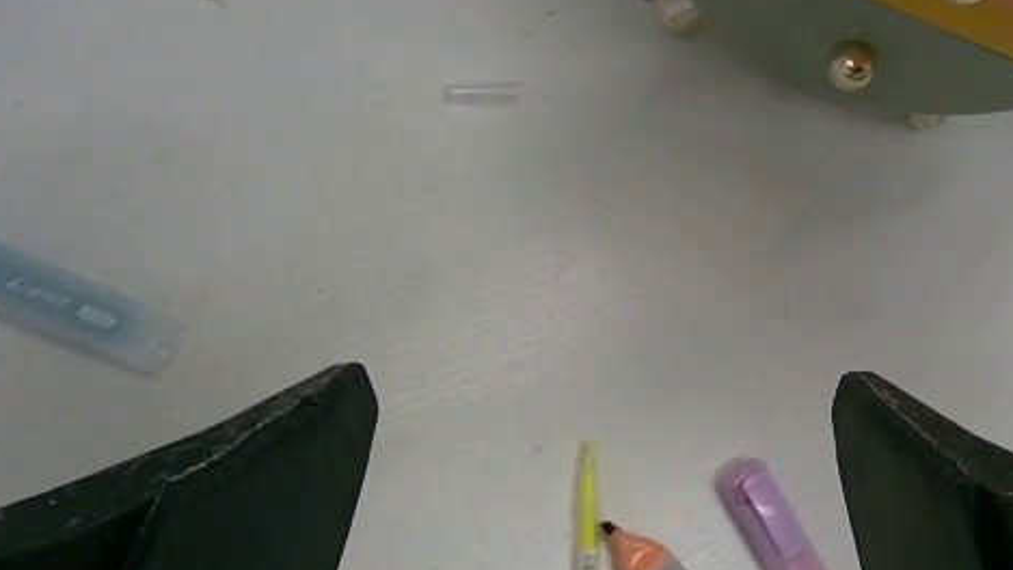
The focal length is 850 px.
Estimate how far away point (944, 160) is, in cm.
48.4
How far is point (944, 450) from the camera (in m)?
0.103
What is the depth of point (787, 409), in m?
0.413
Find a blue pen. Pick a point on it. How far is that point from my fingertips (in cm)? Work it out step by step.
Where the fingertips would meet: pixel (599, 388), depth ≈ 14.9 cm
Blue pen: pixel (5, 283), depth ≈ 30.7 cm
Forward = object depth - fingertip depth = 30.7 - 14.9 = 15.8 cm
Right of the fingertips ≈ -22.3 cm
Down from the fingertips ≈ -2.0 cm
Distance = √(forward² + right² + down²) = √(15.8² + (-22.3)² + (-2.0)²) = 27.4 cm
